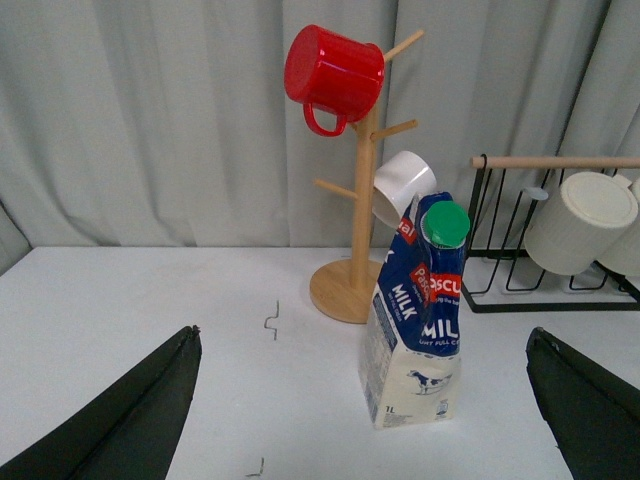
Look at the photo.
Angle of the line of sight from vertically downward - 60 deg
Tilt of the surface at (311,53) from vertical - 19 deg
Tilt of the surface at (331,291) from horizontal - 3 deg
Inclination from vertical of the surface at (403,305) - 51 deg
